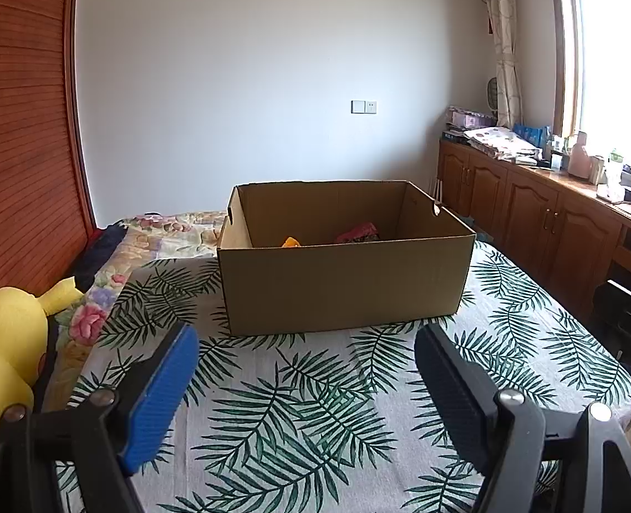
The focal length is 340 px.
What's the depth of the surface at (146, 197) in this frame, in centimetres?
207.6 cm
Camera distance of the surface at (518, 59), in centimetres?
164.1 cm
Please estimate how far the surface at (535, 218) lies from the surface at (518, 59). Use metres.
1.120 m
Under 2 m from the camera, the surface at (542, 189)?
Yes
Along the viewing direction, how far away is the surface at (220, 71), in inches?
70.8 in
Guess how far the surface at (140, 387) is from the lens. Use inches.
3.1 in
